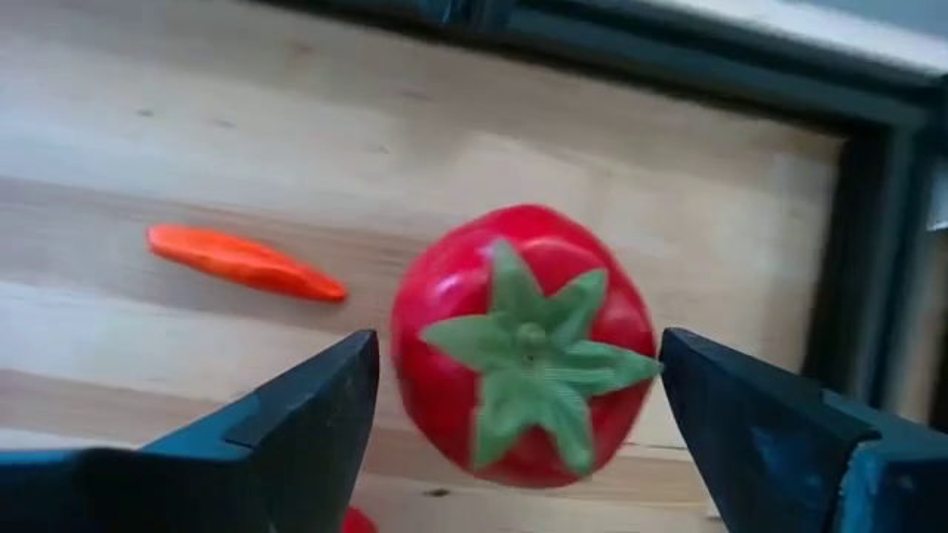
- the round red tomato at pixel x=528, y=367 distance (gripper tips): 1.6 centimetres
